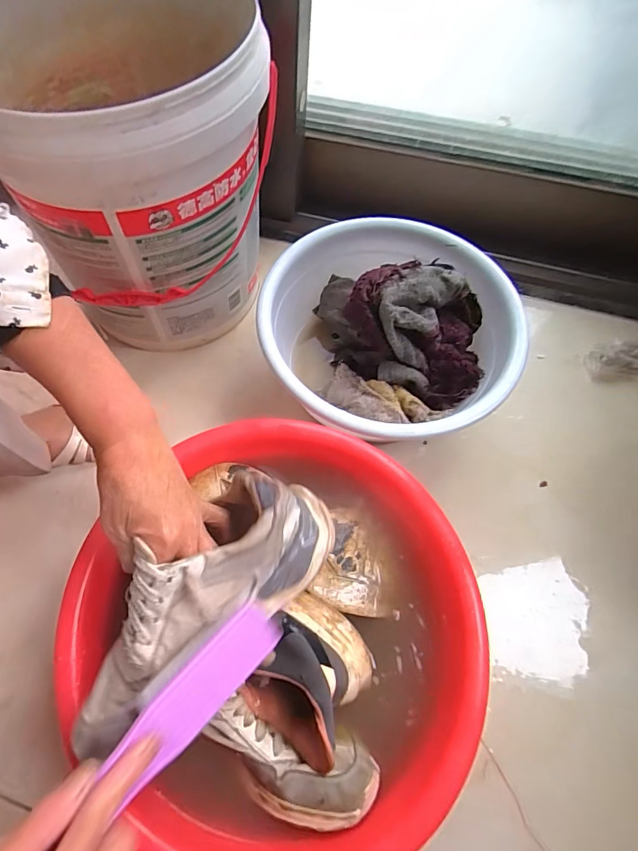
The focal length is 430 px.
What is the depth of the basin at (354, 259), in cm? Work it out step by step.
Edges: (257, 330), (529, 330)
Real size parallel to the image plane ≈ 36.3 cm
Size in pixels = 529 - 257 = 272 px
Distance from the camera = focal length × real size / size in pixels = 430 × 36.3 / 272 = 57.4 cm
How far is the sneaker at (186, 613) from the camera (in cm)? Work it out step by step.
Edges: (71, 737), (328, 520)
Real size parallel to the image plane ≈ 25.5 cm
Size in pixels = √((328 - 71)² + (737 - 520)²) = 336 px
Distance from the camera = focal length × real size / size in pixels = 430 × 25.5 / 336 = 32.6 cm
